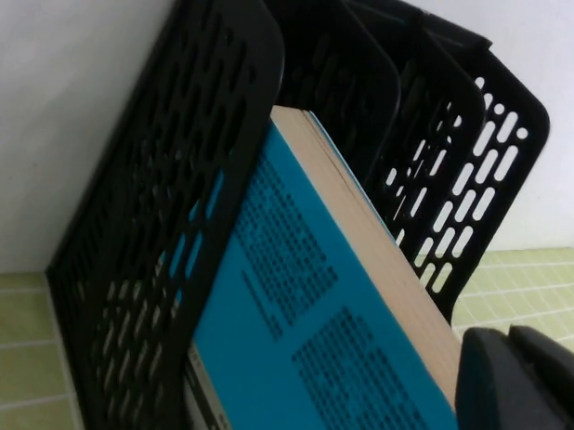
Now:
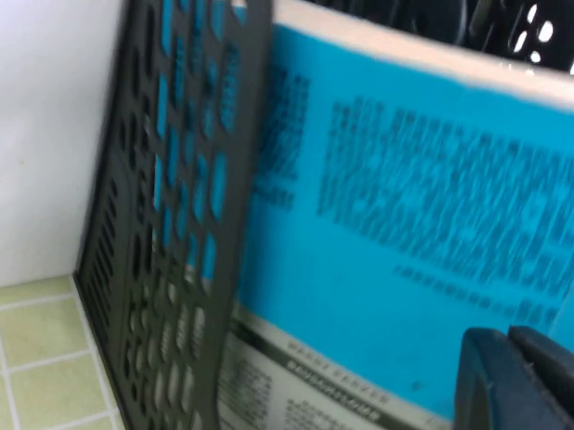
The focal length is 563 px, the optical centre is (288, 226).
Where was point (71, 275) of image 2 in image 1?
[45, 272]
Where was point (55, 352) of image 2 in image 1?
[24, 337]
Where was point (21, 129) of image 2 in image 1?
[41, 136]
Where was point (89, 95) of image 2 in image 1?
[103, 116]
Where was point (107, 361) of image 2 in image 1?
[70, 351]
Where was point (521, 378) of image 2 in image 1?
on the gripper
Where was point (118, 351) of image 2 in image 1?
[85, 340]
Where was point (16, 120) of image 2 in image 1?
[39, 127]
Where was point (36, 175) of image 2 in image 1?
[41, 177]
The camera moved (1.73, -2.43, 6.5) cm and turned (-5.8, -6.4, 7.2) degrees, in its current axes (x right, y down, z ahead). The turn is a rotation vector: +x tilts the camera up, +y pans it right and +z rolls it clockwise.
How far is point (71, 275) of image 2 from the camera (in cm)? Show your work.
Match in image 1: (45, 272)
Lens distortion: small
Without the rotation = (45, 272) rotated by (5.8, 6.4, -7.2) degrees = (121, 239)
Disparity in x = 121 − 71 = 50 px
Pixels from centre = 121 − 288 = -167 px
Depth = (focal length × move right − pixels from centre × move ahead) ÷ disparity = (563 × 1.73 − (-167) × 6.5) ÷ 50 = (973.99 − (-1085.5)) ÷ 50 = 2059.49 ÷ 50 = 41.2 cm
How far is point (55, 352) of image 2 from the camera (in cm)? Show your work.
Match in image 1: (24, 337)
Lens distortion: small
Without the rotation = (24, 337) rotated by (5.8, 6.4, -7.2) degrees = (112, 302)
Disparity in x = 112 − 55 = 57 px
Pixels from centre = 112 − 288 = -176 px
Depth = (focal length × move right − pixels from centre × move ahead) ÷ disparity = (563 × 1.73 − (-176) × 6.5) ÷ 57 = (973.99 − (-1144)) ÷ 57 = 2117.99 ÷ 57 = 37.2 cm
